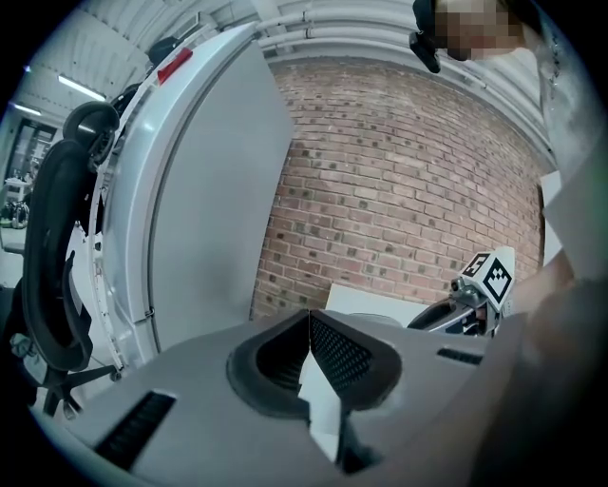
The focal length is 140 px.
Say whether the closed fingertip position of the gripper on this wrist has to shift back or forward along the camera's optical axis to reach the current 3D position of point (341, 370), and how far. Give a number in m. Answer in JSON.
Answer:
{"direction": "back", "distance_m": 0.049}

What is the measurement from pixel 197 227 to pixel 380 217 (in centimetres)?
70.4

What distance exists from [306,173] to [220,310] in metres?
0.73

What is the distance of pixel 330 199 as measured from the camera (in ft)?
2.22

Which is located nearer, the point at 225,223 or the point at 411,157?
the point at 225,223

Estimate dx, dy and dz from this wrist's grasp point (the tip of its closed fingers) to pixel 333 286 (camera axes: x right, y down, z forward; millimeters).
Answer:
(119, 148, 508)

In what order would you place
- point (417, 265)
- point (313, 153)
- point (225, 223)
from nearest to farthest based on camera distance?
point (225, 223) < point (417, 265) < point (313, 153)

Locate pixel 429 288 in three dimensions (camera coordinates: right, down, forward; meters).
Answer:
(0.616, 0.233, 0.561)

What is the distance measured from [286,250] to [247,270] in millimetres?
217

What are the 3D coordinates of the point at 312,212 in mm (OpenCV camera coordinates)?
(32, -143, 694)

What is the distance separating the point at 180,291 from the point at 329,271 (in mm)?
579

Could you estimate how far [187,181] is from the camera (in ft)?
0.82

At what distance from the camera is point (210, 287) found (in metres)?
0.39

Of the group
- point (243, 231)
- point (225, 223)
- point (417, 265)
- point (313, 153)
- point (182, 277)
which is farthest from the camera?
point (313, 153)

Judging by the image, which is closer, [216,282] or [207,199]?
[207,199]

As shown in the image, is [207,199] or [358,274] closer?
[207,199]

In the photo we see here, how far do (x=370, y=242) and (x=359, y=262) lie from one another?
0.11 meters

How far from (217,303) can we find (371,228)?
2.315ft

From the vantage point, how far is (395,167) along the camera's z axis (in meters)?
0.61

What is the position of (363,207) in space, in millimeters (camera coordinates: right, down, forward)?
(274, -161, 643)

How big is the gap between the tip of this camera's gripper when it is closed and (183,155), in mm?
368

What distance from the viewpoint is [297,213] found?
0.71 metres

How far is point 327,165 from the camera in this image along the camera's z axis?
0.68 m

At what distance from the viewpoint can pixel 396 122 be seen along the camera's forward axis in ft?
1.97

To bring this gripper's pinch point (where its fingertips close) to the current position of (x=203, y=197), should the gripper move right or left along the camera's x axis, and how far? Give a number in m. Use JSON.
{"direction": "left", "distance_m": 0.261}

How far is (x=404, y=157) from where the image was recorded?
1.959ft

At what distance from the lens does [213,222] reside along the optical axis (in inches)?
14.01
